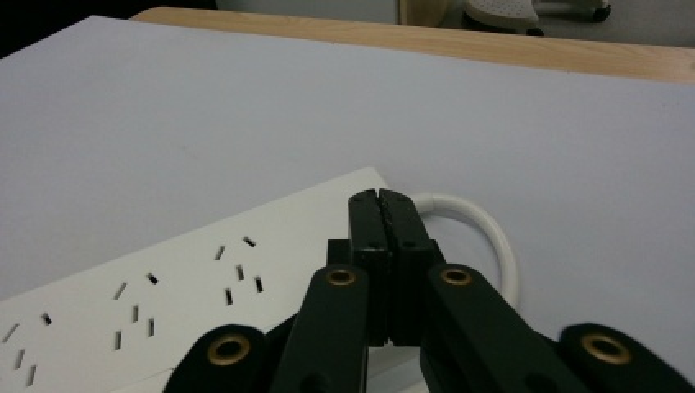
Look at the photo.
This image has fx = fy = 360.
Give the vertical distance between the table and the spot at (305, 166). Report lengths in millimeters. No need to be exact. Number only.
0
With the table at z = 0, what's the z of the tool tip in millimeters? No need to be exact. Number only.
60
